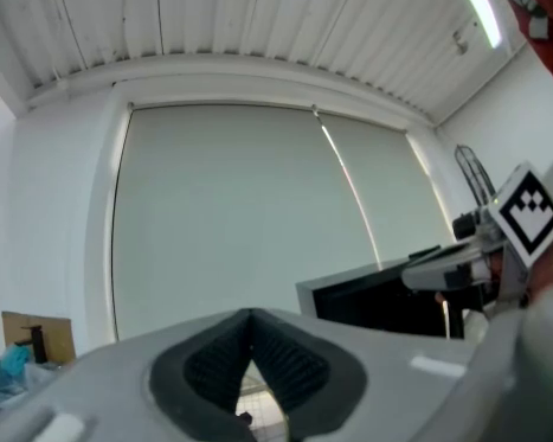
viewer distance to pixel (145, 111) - 44.2 in
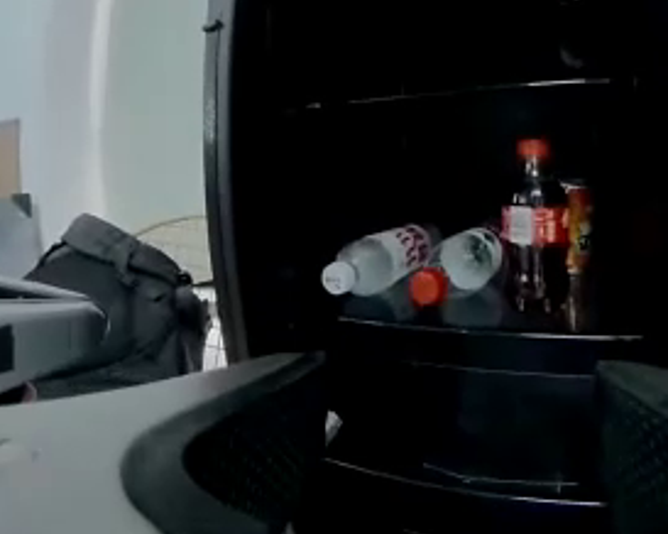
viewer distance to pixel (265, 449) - 3.2 in
